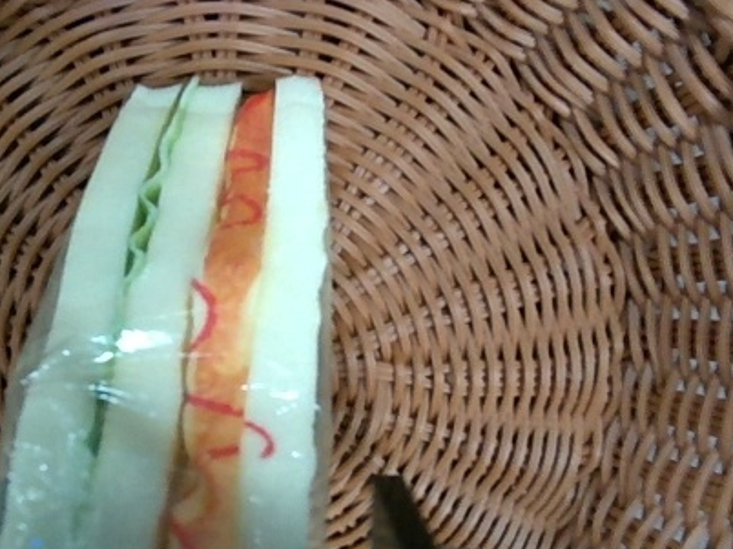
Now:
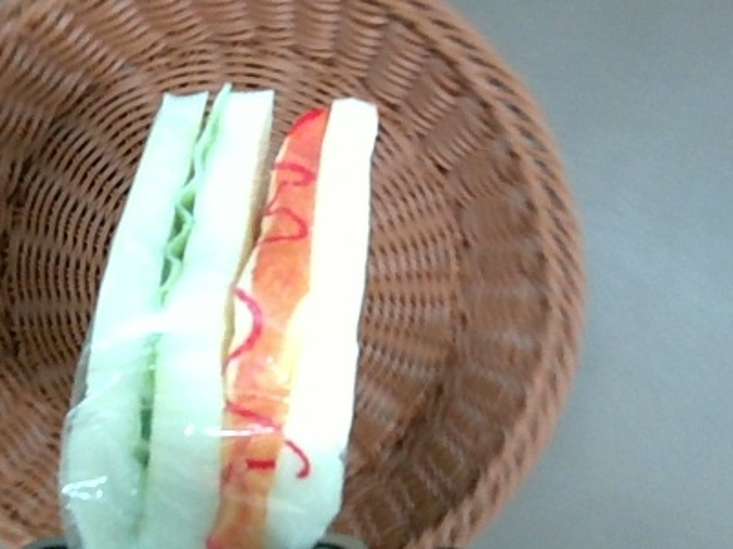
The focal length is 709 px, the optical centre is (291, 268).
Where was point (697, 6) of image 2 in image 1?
out of view
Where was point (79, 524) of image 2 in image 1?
moved
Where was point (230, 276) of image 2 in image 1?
moved
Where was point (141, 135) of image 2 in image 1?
[122, 92]
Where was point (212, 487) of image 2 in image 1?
moved
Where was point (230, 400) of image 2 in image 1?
moved
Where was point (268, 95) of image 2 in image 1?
moved
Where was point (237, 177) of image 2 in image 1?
moved
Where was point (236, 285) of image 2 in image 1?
moved
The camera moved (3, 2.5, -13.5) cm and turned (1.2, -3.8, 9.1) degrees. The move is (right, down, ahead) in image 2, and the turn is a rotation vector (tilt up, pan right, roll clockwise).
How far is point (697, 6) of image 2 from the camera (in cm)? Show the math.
In image 1: out of view, so can't triangulate
Estimated depth ≈ 32.1 cm
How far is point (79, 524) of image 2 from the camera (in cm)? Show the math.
In image 1: it moved, so can't triangulate
Estimated depth ≈ 10.9 cm
